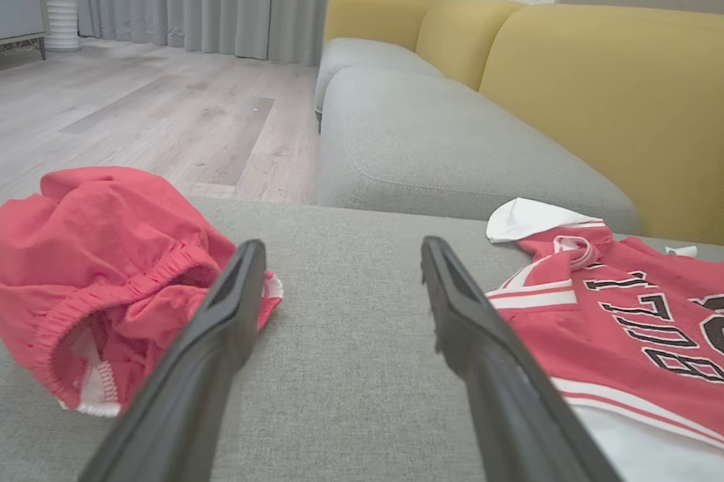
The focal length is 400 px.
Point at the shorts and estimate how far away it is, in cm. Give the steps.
Pixel: (94, 257)
Opposite edges: (21, 366), (158, 176)
Size in pixels = √((158 − 21)² + (366 − 176)²) = 234 px
Physical size ≈ 13.5 cm
Distance from the camera = focal length × physical size ÷ size in pixels = 400 × 13.5 ÷ 234 = 23.1 cm
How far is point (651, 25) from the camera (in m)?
0.84
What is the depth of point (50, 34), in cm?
249.8
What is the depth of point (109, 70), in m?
2.46
